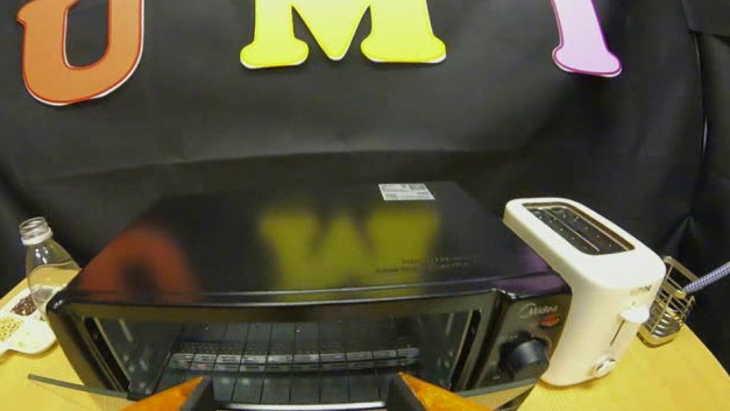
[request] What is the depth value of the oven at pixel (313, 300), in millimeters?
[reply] That's 173 millimeters.
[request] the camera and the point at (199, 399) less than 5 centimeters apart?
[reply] no
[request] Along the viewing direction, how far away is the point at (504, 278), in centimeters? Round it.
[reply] It's about 19 centimeters away.
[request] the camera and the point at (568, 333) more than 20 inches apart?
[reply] no
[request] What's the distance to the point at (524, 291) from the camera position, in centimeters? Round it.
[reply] Estimated at 18 centimeters.
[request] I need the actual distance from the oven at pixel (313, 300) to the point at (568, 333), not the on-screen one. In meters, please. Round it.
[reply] They're about 0.25 meters apart.
